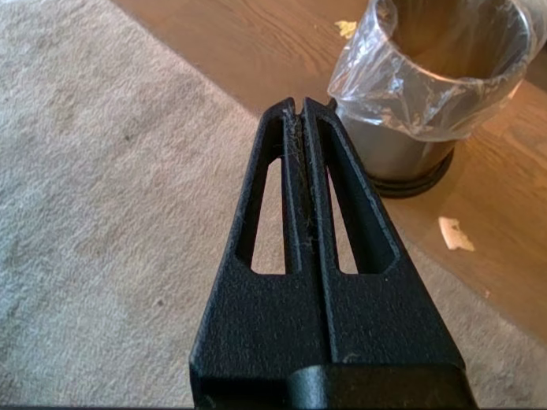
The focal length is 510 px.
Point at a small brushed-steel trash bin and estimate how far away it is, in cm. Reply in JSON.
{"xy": [459, 19], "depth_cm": 72.0}
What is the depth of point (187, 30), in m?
1.013
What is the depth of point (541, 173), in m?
0.894
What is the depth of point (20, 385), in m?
0.685
